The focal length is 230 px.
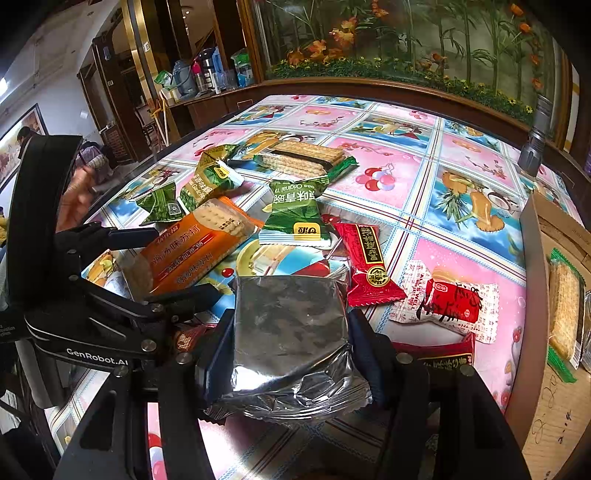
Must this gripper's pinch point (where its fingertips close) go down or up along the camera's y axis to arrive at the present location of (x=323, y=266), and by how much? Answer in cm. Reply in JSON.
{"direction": "up", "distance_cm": 2.9}

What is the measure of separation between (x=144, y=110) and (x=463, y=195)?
408.2cm

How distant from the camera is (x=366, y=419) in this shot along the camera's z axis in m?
0.087

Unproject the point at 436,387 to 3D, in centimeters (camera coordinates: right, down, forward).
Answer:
(5.1, 4.7, 5.8)

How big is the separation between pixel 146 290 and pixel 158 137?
7.360 feet

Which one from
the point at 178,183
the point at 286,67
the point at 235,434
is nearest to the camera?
the point at 235,434

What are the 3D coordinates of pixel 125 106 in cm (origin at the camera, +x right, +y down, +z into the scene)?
(-245.2, -218.8, 209.3)

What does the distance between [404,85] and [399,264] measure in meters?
1.132

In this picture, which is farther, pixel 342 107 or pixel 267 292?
pixel 342 107

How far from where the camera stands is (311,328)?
0.327 ft

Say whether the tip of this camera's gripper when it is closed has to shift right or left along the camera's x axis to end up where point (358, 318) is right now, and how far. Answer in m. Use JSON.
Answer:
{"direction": "right", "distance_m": 0.030}

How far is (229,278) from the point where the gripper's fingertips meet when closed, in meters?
0.058

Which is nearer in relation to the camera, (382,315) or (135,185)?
(382,315)

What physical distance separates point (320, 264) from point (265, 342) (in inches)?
2.92

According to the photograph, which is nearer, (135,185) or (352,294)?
(352,294)

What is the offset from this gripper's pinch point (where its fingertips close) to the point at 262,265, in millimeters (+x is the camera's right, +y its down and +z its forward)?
(-23, -29, 33)

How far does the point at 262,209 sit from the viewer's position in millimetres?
203

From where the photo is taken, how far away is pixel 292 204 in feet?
0.517

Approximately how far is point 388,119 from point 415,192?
0.830 feet

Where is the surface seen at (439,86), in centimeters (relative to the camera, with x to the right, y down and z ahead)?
(71.2, -81.4, 68.7)

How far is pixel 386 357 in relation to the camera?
2.91 inches

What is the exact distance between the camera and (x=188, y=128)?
1581 mm

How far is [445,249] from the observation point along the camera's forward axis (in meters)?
0.144

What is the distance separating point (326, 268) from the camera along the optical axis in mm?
152

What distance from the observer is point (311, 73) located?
97.0 centimetres

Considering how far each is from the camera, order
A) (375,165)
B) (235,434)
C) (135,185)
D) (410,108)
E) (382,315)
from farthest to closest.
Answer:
(410,108)
(135,185)
(375,165)
(382,315)
(235,434)

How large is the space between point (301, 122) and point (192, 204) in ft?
0.899
